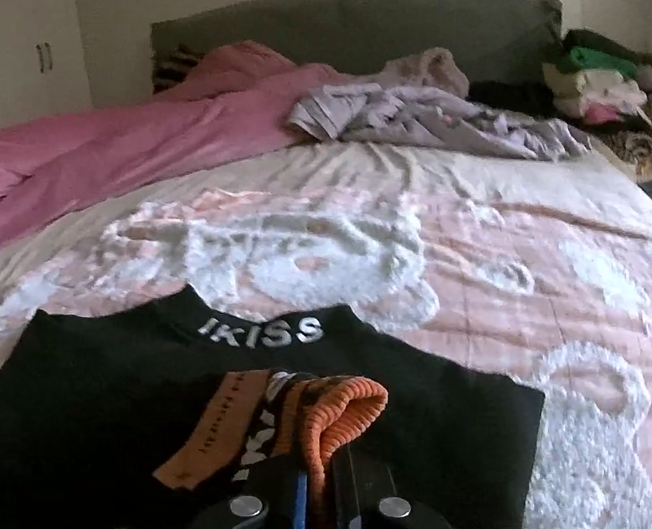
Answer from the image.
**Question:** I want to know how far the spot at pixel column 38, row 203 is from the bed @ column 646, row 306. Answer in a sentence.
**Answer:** The estimated distance from the bed @ column 646, row 306 to the spot at pixel column 38, row 203 is 1.027 m.

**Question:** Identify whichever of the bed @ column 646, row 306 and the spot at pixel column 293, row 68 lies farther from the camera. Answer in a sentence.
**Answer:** Out of the bed @ column 646, row 306 and the spot at pixel column 293, row 68, the one further from the camera is the spot at pixel column 293, row 68.

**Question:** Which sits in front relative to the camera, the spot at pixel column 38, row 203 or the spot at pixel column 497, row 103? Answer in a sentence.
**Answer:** When the spot at pixel column 38, row 203 and the spot at pixel column 497, row 103 are compared by distance to the camera, the closer is the spot at pixel column 38, row 203.

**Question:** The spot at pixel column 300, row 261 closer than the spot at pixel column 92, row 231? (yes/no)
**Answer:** yes

